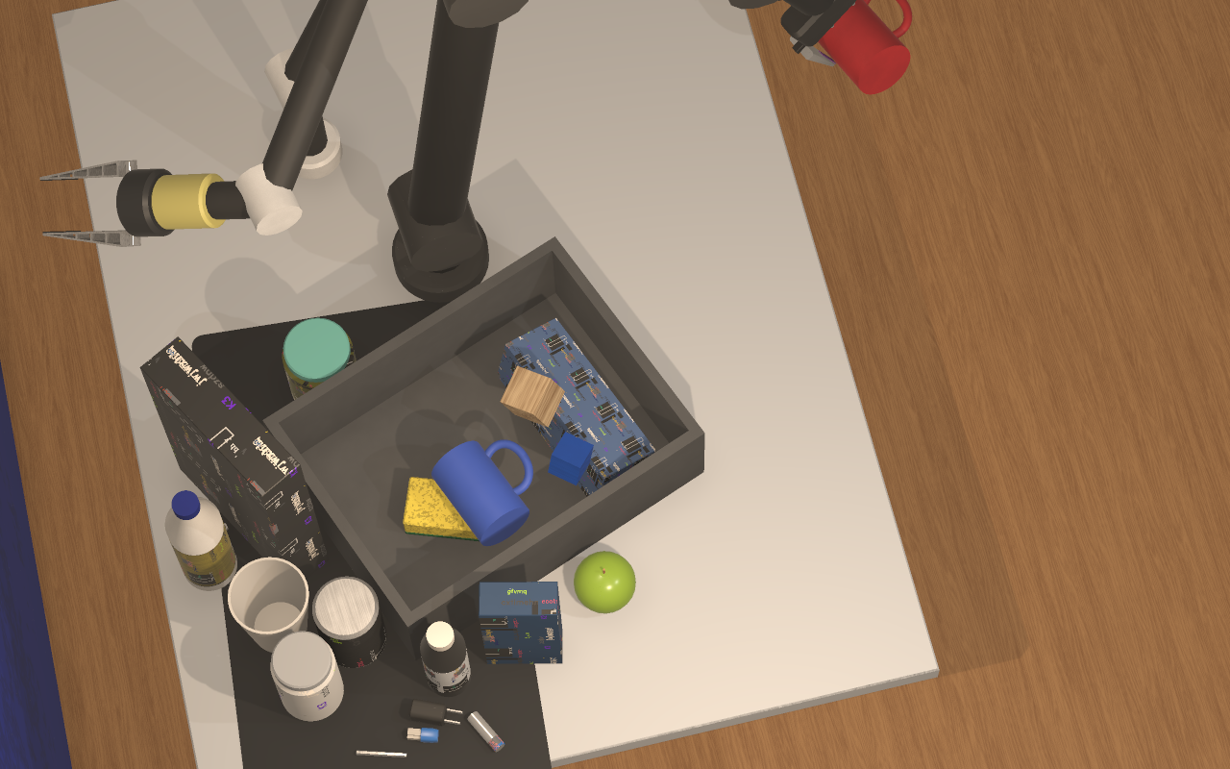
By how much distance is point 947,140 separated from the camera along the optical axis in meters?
4.483

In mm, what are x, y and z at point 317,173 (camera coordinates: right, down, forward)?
(-359, -254, 3777)

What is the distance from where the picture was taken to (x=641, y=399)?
11.959 ft

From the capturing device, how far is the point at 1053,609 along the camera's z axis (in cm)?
420.4

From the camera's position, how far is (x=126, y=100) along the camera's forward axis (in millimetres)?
3840

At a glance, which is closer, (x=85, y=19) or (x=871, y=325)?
(x=85, y=19)

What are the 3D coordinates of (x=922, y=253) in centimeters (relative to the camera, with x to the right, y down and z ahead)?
(43.4, -18.5, 441.4)

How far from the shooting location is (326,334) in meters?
3.586

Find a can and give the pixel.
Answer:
(350, 621)

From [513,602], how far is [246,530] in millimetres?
356

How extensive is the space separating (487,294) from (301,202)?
0.313m

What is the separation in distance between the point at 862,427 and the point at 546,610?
489 mm

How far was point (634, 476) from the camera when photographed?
350.5cm

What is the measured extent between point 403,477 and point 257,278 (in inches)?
12.42

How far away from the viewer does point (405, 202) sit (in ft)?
11.848

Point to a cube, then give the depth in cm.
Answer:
(532, 396), 352.7 cm

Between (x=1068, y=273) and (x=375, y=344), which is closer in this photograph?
(x=375, y=344)

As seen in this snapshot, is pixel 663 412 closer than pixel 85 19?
Yes

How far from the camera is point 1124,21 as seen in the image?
14.940 feet
